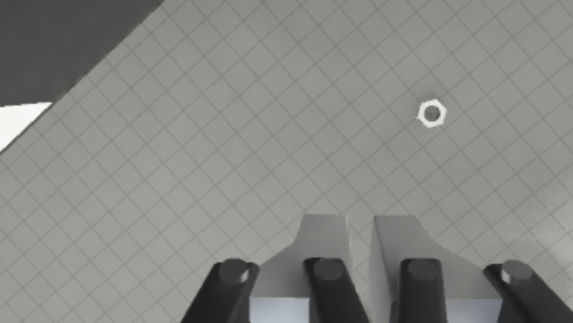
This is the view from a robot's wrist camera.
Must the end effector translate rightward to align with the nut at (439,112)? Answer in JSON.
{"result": true}

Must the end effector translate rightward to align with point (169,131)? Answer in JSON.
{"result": false}

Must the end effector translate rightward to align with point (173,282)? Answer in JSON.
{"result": false}

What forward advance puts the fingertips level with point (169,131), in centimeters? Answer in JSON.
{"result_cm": 11.2}

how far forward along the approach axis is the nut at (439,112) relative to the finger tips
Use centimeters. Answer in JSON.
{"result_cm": 10.5}

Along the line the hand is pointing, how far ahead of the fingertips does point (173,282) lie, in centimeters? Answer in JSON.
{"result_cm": 8.9}

